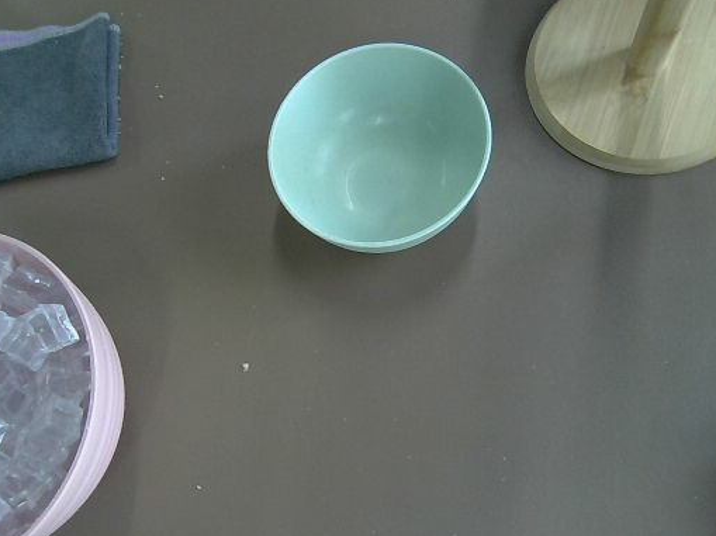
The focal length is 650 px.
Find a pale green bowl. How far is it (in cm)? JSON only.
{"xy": [381, 138], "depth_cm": 43.7}
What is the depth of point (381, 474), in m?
0.40
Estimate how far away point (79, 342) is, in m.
0.38
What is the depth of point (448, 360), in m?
0.41
